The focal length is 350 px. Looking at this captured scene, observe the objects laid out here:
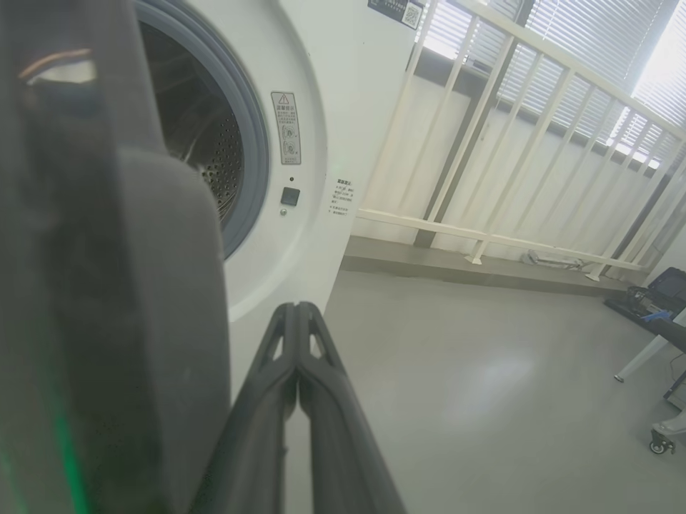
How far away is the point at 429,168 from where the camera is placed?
5.316 ft

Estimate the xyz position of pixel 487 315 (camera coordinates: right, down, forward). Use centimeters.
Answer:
(59.2, 24.4, 149.0)

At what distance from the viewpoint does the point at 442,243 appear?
6.176 feet

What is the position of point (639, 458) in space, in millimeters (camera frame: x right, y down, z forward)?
(795, 540, 953)

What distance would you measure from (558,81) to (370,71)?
5.134 ft

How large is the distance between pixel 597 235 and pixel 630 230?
258 mm

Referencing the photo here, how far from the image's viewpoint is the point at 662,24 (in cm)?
177.1

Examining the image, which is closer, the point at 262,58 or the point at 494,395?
the point at 262,58

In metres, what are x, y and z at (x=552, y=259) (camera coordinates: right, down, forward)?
(1.169, 0.018, 2.068)

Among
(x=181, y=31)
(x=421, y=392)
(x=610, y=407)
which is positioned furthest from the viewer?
(x=610, y=407)

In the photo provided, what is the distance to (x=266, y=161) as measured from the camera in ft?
1.392

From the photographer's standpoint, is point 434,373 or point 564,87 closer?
point 434,373

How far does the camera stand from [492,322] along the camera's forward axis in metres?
1.451

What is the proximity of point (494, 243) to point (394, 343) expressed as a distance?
108.8cm

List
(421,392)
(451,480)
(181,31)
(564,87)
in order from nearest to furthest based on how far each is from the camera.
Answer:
(181,31) → (451,480) → (421,392) → (564,87)

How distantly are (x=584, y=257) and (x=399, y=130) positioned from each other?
1447 millimetres

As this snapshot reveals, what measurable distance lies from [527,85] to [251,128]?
1.554m

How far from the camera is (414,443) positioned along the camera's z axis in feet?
2.444

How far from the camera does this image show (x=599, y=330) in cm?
171.7

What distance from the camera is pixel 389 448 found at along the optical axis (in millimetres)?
711

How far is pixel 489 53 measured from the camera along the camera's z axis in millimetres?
1449

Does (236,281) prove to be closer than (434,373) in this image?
Yes

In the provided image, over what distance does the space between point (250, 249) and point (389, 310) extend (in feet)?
2.874
